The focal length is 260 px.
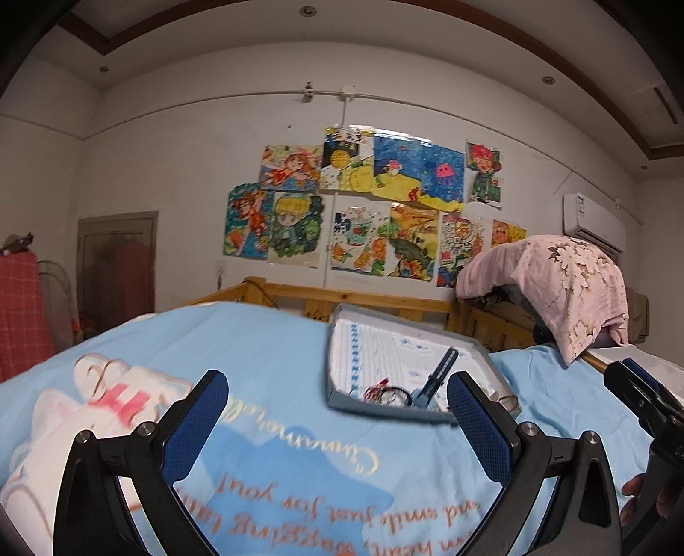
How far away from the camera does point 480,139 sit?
1.14 metres

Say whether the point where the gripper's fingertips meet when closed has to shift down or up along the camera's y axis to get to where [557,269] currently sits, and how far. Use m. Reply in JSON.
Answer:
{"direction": "up", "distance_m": 0.118}

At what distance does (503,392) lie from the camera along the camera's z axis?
0.42 metres

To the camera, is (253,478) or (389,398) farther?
(389,398)

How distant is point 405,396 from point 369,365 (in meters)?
0.08

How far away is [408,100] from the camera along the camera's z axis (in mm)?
1104

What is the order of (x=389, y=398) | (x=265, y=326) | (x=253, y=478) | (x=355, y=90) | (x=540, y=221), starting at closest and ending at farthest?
(x=253, y=478)
(x=389, y=398)
(x=265, y=326)
(x=355, y=90)
(x=540, y=221)

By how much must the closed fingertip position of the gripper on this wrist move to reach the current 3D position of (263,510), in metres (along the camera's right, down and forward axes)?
(-0.061, 0.142, 0.028)

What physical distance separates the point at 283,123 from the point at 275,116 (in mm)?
68

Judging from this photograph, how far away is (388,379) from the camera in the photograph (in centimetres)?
40.8

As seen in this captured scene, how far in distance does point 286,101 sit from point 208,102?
49.8 centimetres

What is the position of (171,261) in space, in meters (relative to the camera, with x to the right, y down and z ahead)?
(-0.931, -0.199, 1.254)

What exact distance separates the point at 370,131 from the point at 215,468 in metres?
1.41

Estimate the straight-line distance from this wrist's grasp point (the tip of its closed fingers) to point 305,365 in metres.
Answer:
0.27

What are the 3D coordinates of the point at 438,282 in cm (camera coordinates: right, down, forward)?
(51.5, -7.9, 127.7)

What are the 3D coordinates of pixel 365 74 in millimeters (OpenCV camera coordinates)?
(153, -1245, 1074)

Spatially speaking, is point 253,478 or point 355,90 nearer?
point 253,478

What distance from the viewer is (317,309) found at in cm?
126.8

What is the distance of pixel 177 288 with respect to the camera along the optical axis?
1281 millimetres

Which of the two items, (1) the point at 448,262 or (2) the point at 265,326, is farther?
(1) the point at 448,262

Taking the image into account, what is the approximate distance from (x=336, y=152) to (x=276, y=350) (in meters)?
1.12

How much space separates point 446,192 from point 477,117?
0.58m

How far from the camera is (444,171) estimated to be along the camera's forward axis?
3.862 feet

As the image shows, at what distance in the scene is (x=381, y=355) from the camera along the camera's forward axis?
461mm

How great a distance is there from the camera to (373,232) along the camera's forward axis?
123.5 cm

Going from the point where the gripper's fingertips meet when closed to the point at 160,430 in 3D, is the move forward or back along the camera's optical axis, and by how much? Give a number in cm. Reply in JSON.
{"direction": "back", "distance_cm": 7.1}

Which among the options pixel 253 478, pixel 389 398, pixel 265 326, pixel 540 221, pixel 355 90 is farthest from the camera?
pixel 540 221
